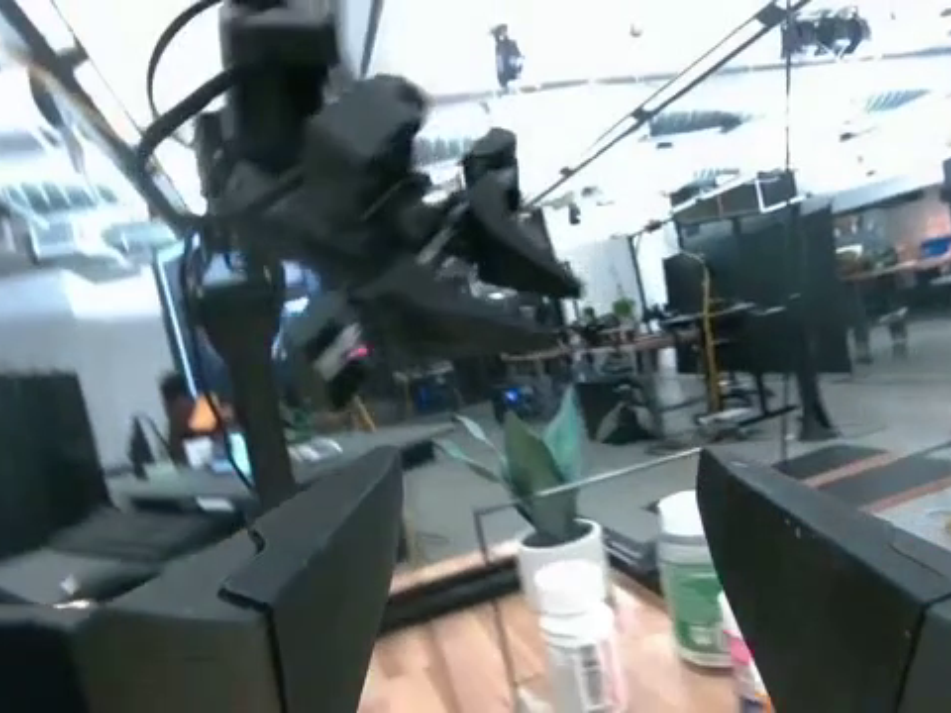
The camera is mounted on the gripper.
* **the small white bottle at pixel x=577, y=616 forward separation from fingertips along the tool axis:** 9.0 in
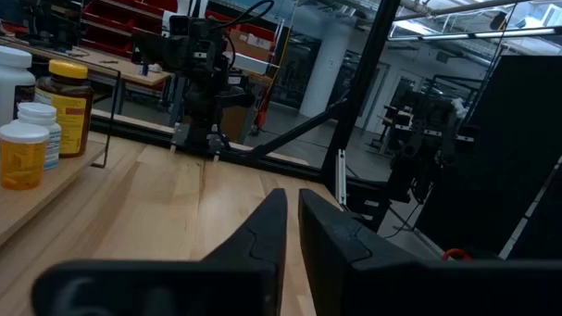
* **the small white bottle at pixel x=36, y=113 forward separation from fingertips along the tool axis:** 10.4 in
